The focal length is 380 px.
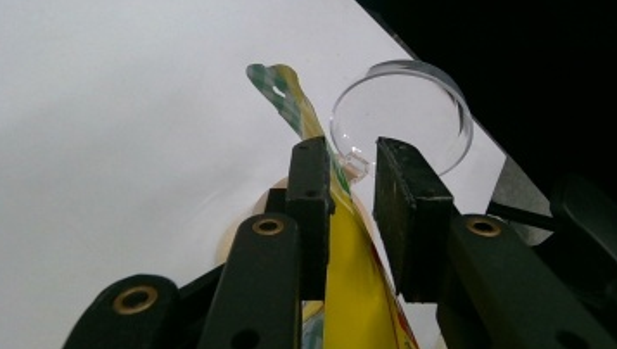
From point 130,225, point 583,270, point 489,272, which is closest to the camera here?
point 489,272

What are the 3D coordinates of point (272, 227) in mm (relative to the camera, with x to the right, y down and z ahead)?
(-7, 11, 78)

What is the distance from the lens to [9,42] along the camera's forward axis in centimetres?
27.3

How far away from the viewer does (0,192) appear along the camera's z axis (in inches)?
9.43

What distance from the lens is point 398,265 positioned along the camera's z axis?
8.6cm

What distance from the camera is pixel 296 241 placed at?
71 millimetres

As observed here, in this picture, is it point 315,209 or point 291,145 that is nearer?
point 315,209

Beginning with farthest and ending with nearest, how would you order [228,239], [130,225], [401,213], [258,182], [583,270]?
[583,270]
[258,182]
[228,239]
[130,225]
[401,213]

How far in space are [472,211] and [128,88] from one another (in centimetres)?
37.5

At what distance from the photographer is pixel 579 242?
0.411 m

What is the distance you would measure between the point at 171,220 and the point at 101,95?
112 millimetres

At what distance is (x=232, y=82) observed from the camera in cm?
34.8

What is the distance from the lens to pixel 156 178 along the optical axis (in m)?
0.286

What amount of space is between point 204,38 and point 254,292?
33.9cm

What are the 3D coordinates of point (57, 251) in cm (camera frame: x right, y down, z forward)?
(-16.0, 4.9, 24.2)

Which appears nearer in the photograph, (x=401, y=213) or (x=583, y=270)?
(x=401, y=213)

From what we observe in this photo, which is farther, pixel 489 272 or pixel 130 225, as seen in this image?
pixel 130 225

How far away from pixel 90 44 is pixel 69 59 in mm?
22

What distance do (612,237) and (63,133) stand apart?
54.5 cm

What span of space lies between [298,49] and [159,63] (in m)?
0.146

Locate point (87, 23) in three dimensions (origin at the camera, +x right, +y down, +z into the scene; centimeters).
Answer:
(-18.1, -12.4, 30.4)

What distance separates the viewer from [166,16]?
13.41 inches

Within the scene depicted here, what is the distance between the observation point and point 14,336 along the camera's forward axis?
21.9 centimetres
